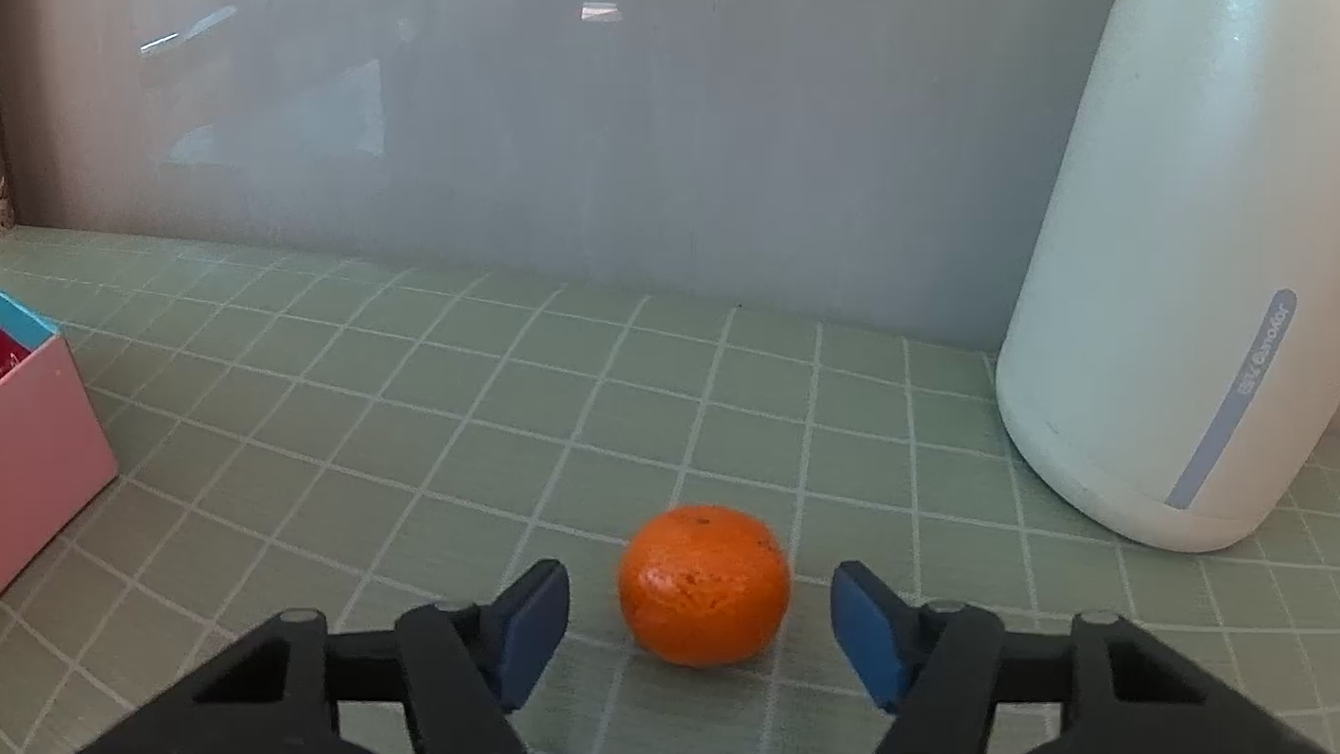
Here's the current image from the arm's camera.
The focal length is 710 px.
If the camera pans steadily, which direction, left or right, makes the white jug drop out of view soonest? Left
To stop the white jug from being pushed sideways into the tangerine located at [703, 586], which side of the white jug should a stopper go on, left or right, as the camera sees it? Left
